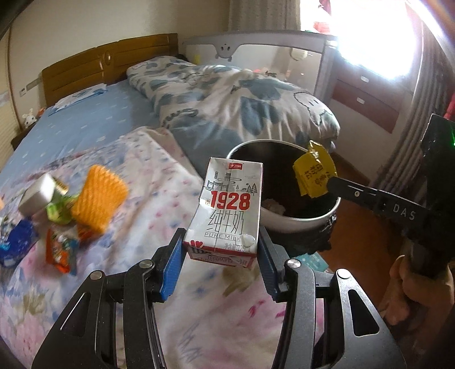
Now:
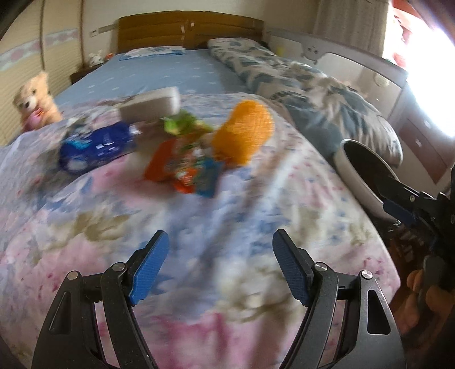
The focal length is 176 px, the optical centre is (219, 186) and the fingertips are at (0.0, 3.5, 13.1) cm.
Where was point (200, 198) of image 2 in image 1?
[73, 276]
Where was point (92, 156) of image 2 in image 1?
[14, 253]
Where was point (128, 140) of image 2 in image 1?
[31, 233]
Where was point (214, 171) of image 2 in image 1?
[75, 251]
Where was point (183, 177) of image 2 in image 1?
[60, 260]
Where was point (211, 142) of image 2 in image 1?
[75, 220]
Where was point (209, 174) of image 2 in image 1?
[74, 254]
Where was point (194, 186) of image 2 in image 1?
[69, 265]
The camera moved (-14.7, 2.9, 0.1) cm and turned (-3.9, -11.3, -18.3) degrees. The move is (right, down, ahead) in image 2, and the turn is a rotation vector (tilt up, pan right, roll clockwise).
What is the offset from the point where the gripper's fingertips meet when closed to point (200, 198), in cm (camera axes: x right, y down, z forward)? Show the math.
Same point in image 1: (73, 276)
Lens distortion: too large to triangulate
Depth ≈ 17.8 cm
Right of the camera = (x - centre x) · depth / focal length = (200 - 219) · 17.8 / 176 = -1.9 cm
Down from the camera = (y - centre y) · depth / focal length = (198 - 186) · 17.8 / 176 = 1.2 cm
From the fingertips = (right, down, depth) - fingertips = (-1.9, 1.2, 17.8) - (0.0, 3.5, 13.1) = (-1.9, -2.3, 4.7) cm
Is that point where the fingertips would close? no
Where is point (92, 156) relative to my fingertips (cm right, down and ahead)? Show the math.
Same point in image 1: (14, 253)
Lens distortion: too large to triangulate
Depth ≈ 16.2 cm
Right of the camera ≈ -14.6 cm
Down from the camera ≈ -3.5 cm
From the fingertips = (right, down, depth) - fingertips = (-14.6, -3.5, 16.2) - (0.0, 3.5, 13.1) = (-14.6, -7.0, 3.1) cm
Is that point where the fingertips would close? no
